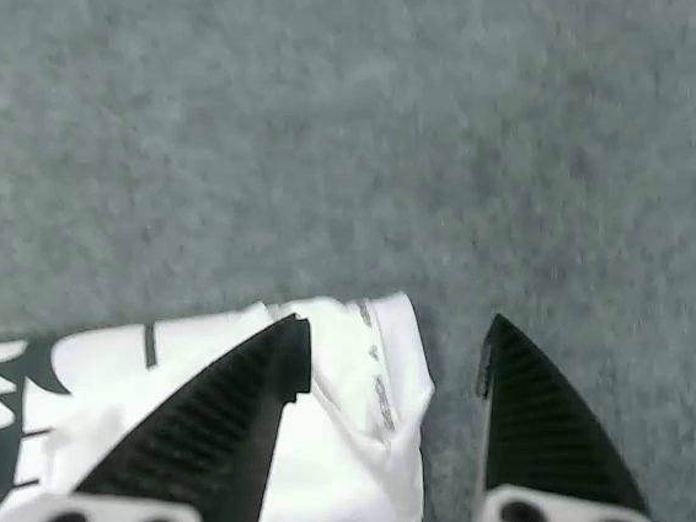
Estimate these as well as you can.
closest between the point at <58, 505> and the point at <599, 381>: The point at <58, 505>.
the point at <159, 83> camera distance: 26cm.
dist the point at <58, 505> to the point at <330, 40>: 24cm.
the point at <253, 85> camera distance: 26cm.
